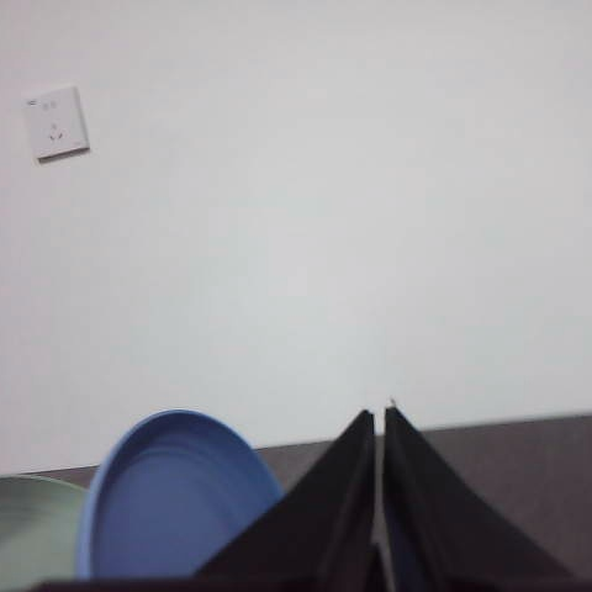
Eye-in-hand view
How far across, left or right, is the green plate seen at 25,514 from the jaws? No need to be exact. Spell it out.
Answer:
Ten inches to the left
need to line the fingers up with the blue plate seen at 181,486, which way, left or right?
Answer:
Left
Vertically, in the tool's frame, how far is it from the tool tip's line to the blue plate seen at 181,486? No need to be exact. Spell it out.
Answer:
Six inches down
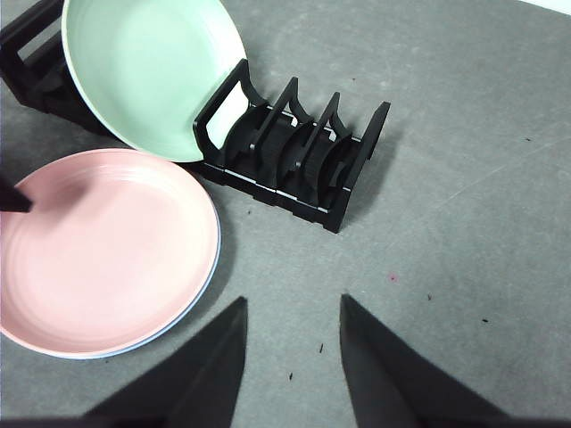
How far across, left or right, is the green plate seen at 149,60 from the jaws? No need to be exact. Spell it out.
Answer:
Six inches to the left
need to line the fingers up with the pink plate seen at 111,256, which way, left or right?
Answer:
Left
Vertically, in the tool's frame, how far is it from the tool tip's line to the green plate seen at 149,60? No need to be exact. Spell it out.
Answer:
Three inches up
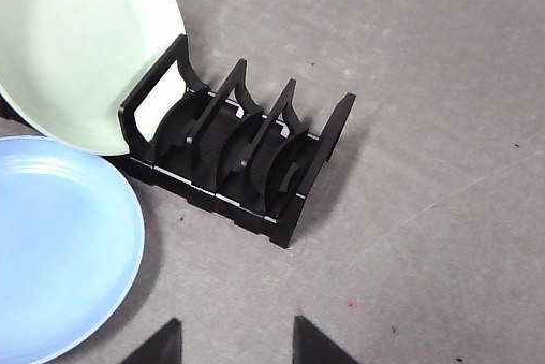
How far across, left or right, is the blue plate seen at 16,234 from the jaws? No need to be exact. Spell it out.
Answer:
Seven inches to the left
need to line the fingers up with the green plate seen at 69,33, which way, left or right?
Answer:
Left
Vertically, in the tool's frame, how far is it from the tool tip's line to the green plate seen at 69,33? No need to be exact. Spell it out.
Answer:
Three inches up
